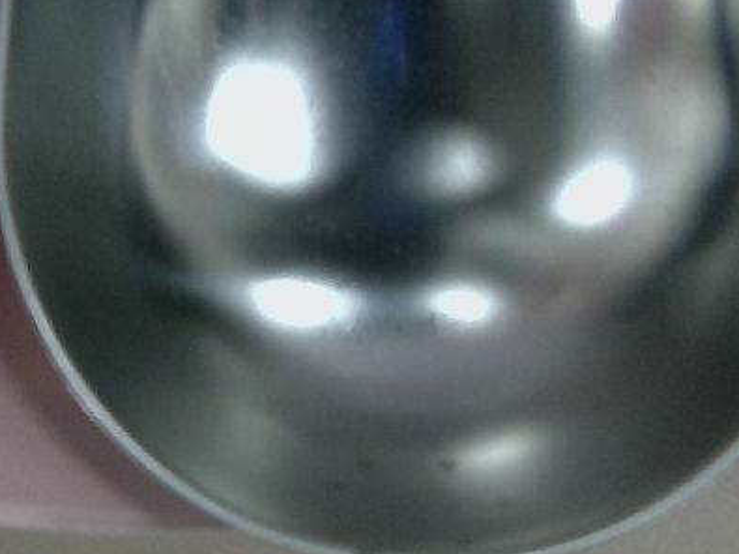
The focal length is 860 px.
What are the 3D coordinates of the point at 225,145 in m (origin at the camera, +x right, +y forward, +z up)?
(-0.022, 0.128, 0.020)

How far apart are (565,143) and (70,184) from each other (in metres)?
0.074

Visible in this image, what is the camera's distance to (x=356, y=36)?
5.21 inches

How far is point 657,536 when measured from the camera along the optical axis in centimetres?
23.2

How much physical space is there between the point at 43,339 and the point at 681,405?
8.8 centimetres

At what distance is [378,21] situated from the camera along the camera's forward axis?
13.3 cm

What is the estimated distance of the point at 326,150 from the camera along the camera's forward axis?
0.132 m

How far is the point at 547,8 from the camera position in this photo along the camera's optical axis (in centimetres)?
13.7

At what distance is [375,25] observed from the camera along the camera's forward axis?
0.436 ft

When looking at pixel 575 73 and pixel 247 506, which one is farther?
pixel 575 73

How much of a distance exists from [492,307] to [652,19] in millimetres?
53

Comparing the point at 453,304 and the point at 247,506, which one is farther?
the point at 453,304

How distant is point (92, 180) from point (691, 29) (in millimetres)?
95

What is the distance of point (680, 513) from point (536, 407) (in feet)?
0.416

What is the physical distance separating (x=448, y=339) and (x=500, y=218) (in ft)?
0.068

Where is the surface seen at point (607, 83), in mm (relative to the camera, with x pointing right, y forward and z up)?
(37, 135, 30)

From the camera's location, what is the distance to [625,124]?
0.437ft

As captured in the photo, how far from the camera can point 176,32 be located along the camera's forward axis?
12.8cm

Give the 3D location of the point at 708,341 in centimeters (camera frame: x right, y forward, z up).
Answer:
(4.8, 12.7, -0.9)

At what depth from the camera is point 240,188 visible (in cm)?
12.8
